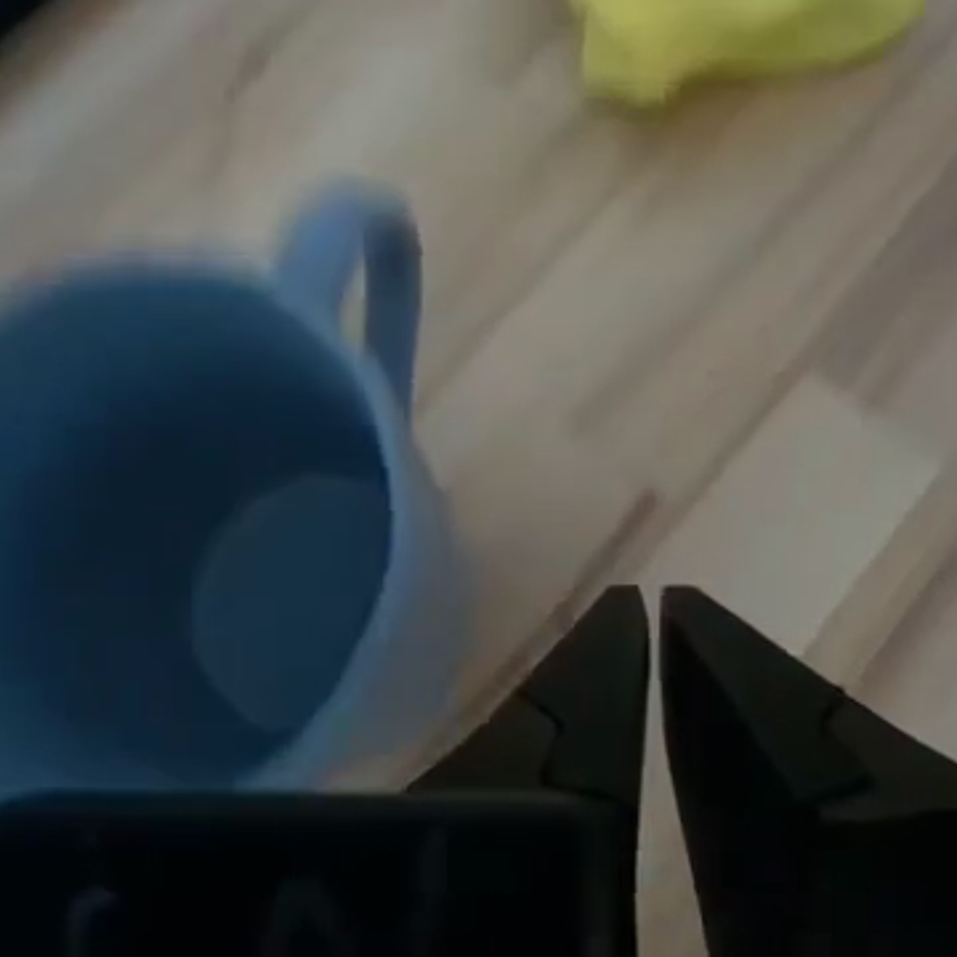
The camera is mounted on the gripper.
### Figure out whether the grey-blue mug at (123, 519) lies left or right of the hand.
Left

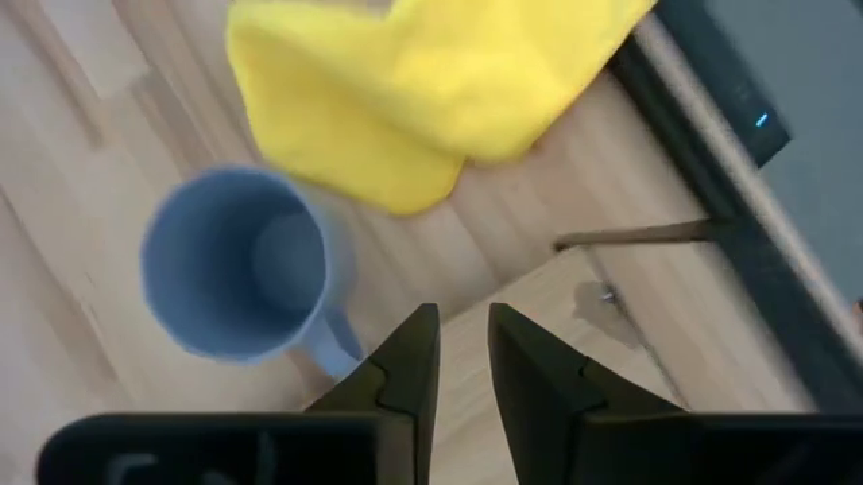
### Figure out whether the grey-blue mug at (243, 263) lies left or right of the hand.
Left

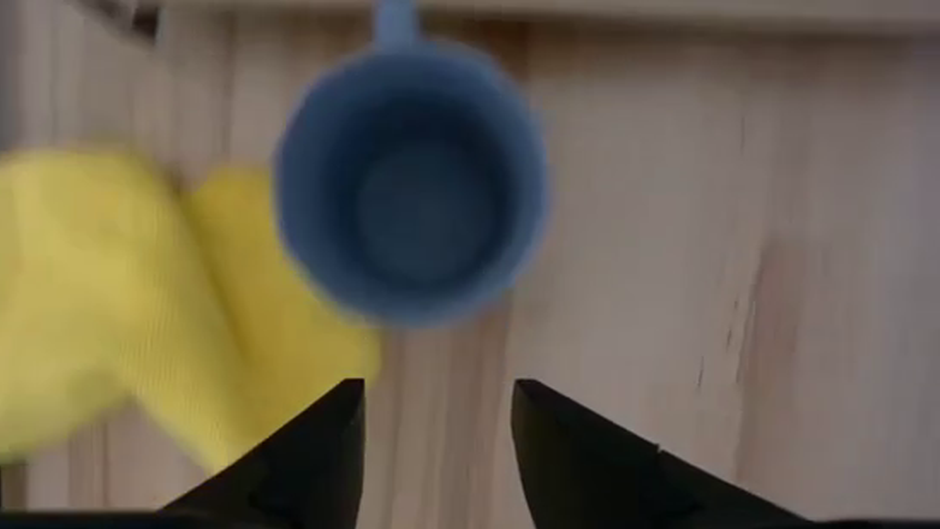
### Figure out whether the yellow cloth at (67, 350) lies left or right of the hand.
Left

